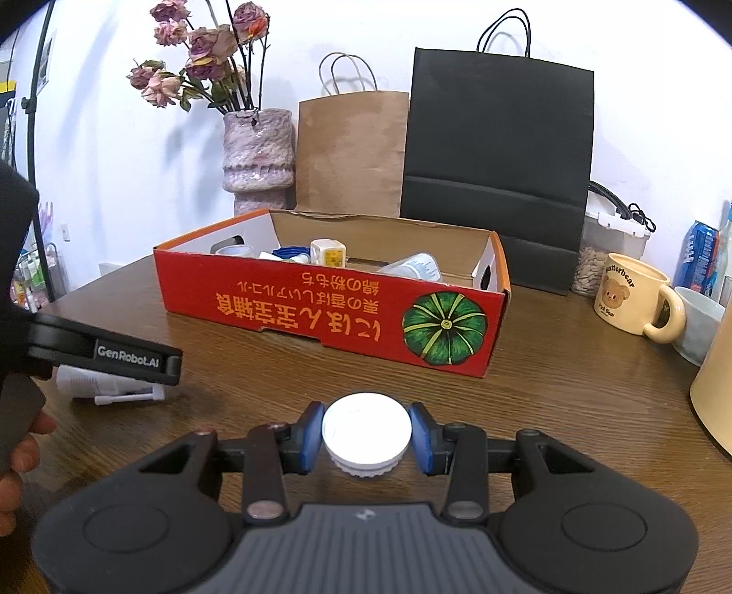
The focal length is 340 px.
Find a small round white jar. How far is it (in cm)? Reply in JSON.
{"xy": [366, 425], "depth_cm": 12.7}
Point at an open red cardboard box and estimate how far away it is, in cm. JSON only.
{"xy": [320, 311], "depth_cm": 26.1}
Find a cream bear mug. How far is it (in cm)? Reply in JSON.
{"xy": [634, 293], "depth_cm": 31.0}
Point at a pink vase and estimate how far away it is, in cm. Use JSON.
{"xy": [259, 156], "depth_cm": 49.6}
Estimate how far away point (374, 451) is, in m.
0.119
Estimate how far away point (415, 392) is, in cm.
23.2
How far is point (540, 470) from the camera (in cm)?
6.7
